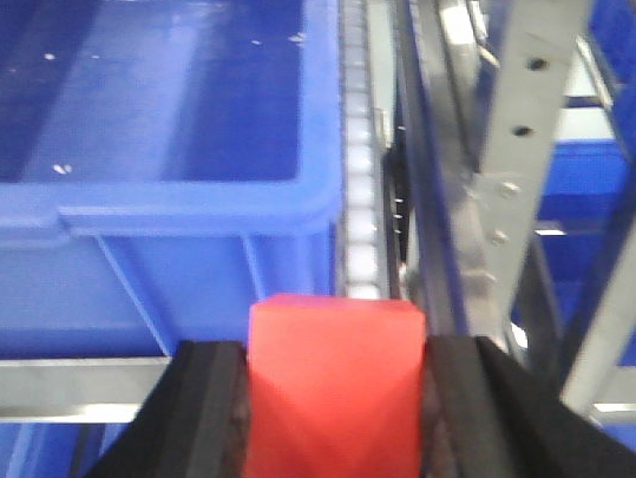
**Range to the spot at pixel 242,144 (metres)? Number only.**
0.528

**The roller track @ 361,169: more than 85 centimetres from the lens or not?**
No

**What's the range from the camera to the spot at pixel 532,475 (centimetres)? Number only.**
7.8

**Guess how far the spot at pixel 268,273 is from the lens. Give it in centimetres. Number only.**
31.1

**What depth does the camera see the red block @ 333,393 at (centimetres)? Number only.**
11.0

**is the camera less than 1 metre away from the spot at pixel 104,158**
Yes

